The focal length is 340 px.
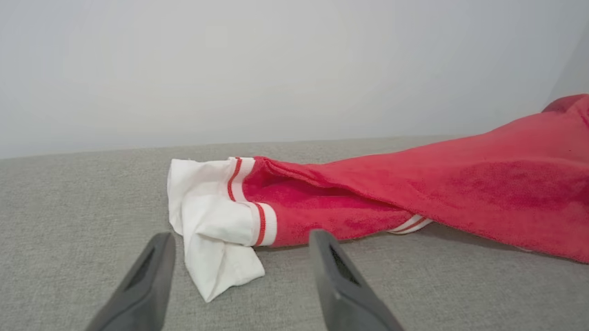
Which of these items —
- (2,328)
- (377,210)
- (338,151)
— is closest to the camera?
(2,328)

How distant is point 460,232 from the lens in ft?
0.866

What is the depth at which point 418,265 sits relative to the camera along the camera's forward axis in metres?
0.232

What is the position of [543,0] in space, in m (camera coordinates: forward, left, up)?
(0.587, -0.392, 0.261)

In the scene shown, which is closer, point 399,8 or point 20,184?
point 20,184

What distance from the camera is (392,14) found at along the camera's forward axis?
0.528 m

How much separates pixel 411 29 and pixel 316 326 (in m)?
0.490

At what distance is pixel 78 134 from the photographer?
48.2 cm

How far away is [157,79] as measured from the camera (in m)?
0.475

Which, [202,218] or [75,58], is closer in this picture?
[202,218]

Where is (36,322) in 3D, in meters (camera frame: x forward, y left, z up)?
(0.178, 0.154, -0.094)

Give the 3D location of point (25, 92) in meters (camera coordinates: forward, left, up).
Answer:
(0.431, 0.374, 0.104)

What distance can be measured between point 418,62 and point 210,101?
1.108 ft

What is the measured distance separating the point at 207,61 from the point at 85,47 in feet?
0.536

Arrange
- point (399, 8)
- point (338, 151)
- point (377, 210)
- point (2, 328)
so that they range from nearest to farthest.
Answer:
point (2, 328) < point (377, 210) < point (338, 151) < point (399, 8)

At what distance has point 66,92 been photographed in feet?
1.466

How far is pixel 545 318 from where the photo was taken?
20.8 centimetres

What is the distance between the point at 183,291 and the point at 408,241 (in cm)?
15.9

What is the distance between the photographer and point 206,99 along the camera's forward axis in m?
0.512

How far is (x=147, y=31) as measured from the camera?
1.443ft

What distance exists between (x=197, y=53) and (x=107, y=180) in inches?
9.65

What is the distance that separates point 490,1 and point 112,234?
617 mm

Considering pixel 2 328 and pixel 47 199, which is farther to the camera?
pixel 47 199
